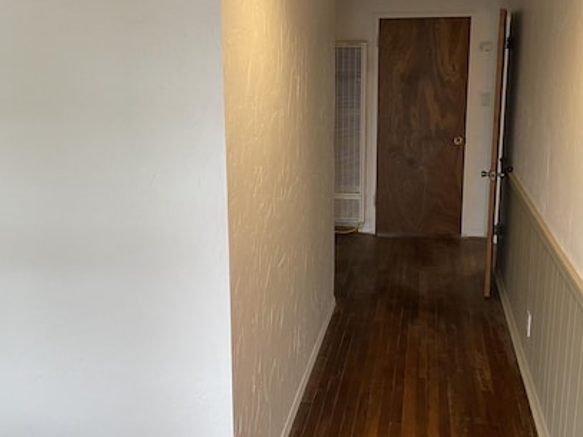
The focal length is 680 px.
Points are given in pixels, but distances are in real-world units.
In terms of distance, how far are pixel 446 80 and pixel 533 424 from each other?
3.32m

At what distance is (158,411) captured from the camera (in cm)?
207

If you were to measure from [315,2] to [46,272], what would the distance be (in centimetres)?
189

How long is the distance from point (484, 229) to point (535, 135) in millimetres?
2494

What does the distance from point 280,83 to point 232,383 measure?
111 cm

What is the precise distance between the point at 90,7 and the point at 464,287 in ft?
11.4

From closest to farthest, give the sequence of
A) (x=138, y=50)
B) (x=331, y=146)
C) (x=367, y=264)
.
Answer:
(x=138, y=50) < (x=331, y=146) < (x=367, y=264)

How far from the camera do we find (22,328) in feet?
6.81

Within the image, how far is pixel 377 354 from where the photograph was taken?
143 inches

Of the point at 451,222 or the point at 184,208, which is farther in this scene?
the point at 451,222

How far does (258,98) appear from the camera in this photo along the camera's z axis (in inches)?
86.3

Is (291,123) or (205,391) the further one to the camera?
(291,123)

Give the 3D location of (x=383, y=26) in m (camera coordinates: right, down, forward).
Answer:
(0.76, -1.60, 5.55)

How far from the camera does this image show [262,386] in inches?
94.8

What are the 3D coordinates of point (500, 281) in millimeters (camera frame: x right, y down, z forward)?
(1389, 416, 4512)

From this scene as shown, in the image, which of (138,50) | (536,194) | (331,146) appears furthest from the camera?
(331,146)

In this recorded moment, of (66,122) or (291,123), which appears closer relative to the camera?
(66,122)

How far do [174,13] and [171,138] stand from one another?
331 millimetres

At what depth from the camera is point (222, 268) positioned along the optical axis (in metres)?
1.92

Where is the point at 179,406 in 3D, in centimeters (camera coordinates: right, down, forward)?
(-33, 56, 205)

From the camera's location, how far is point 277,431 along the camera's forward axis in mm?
2704

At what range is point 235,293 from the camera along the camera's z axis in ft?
6.52

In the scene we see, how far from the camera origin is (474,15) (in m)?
5.38
